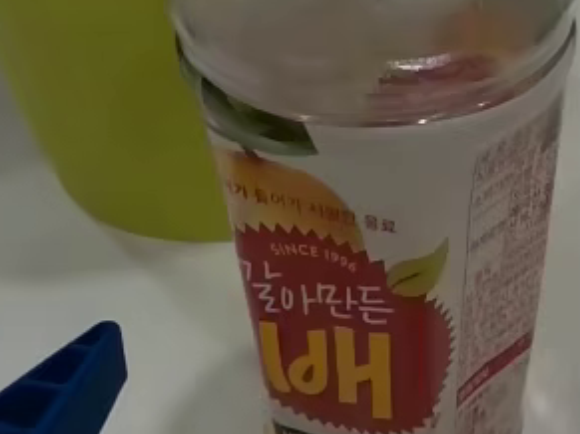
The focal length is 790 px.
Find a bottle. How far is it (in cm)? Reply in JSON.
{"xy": [373, 14], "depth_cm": 10.6}
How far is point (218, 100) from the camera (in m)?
0.120
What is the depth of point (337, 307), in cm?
14.0
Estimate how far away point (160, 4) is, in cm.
21.8
